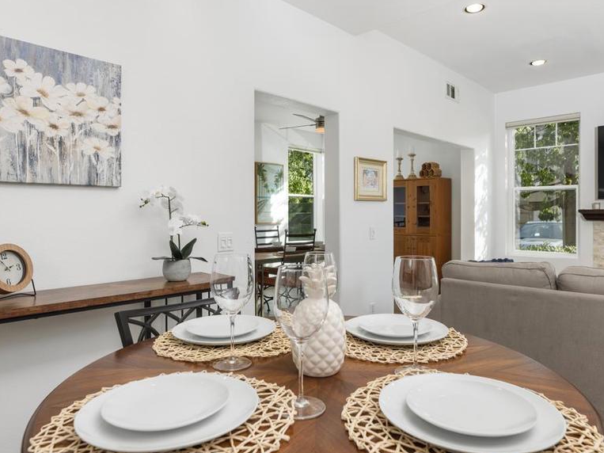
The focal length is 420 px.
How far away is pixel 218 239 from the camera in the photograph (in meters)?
2.56

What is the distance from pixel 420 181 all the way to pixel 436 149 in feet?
2.30

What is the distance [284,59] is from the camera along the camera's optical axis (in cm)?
295

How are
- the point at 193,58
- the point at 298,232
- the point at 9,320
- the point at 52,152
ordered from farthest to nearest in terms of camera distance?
the point at 298,232 > the point at 193,58 > the point at 52,152 > the point at 9,320

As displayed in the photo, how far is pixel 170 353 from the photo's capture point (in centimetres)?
115

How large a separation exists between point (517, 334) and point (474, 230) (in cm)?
329

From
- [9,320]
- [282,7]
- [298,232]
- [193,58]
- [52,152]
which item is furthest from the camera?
[298,232]

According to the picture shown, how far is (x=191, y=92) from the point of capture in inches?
95.4

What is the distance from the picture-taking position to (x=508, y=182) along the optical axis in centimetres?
569

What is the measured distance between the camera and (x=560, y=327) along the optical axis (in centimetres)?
218

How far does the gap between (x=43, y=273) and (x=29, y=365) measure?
0.39m

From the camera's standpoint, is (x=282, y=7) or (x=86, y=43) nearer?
(x=86, y=43)

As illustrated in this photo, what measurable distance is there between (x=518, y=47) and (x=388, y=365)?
13.8 feet

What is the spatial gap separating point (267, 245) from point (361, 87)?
3486 millimetres

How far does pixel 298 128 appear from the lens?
6950mm

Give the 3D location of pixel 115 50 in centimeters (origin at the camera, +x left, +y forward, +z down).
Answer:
(92, 211, -87)

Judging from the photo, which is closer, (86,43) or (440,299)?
(86,43)

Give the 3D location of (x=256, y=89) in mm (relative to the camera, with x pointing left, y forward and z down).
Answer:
(293, 2774, -898)

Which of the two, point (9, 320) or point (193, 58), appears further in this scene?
point (193, 58)

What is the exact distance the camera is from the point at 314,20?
10.4 feet

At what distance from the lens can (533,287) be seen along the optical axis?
2317 millimetres

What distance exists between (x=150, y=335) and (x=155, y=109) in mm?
1209

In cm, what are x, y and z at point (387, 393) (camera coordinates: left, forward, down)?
(-16, 81, 32)
